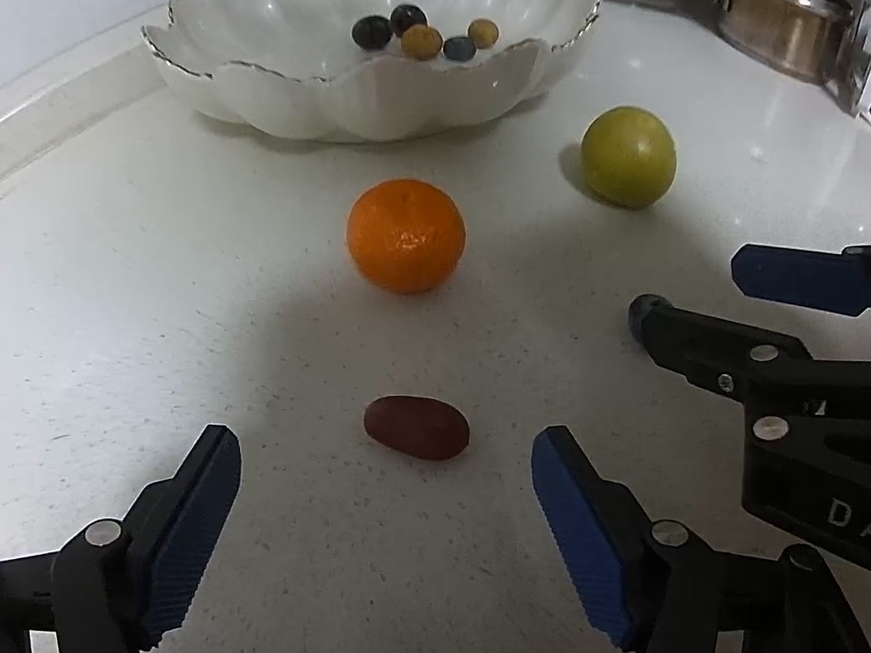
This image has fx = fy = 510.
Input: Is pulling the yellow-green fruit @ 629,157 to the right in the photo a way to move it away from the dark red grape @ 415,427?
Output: yes
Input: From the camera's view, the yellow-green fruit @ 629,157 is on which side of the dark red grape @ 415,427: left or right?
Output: right
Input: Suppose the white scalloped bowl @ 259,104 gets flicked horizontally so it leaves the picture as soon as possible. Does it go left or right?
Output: left
